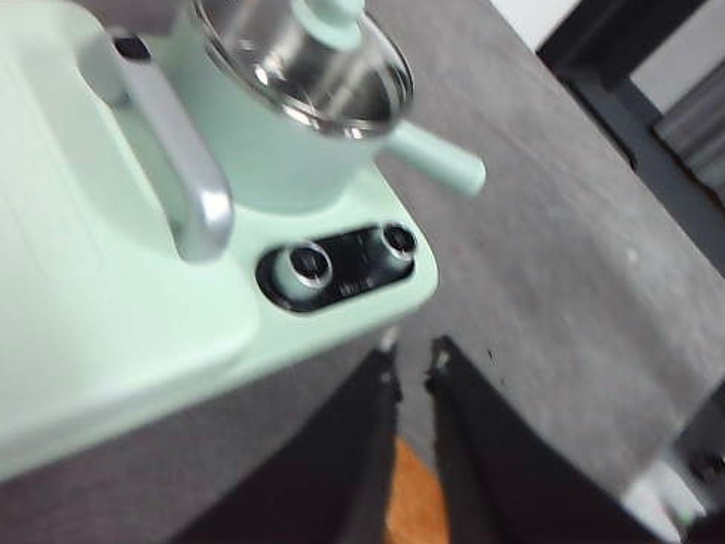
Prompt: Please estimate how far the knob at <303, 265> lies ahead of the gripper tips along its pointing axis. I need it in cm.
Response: 26 centimeters.

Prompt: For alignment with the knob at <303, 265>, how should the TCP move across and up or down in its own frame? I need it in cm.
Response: To line the gripper up with the knob at <303, 265> in its own frame, it should move 7 centimeters to the left and 11 centimeters down.

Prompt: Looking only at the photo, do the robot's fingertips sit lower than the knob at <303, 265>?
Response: Yes.

